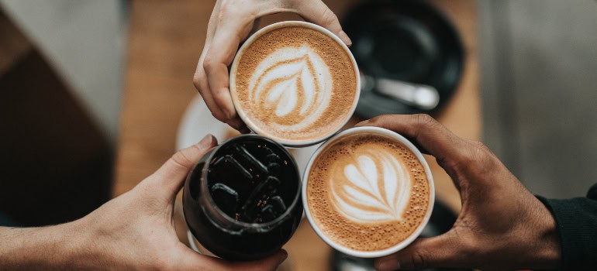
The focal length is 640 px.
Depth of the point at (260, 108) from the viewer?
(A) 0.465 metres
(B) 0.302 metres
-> (A) 0.465 metres
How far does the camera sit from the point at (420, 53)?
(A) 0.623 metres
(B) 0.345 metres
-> (A) 0.623 metres
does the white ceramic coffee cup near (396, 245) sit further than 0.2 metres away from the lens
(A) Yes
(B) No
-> (A) Yes
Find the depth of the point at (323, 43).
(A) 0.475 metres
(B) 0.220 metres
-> (A) 0.475 metres
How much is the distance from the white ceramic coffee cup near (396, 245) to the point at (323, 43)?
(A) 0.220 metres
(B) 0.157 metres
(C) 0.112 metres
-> (B) 0.157 metres
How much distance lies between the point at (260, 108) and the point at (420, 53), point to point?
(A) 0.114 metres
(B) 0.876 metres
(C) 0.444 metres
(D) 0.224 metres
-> (D) 0.224 metres
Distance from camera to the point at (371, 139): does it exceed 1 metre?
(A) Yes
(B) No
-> (B) No
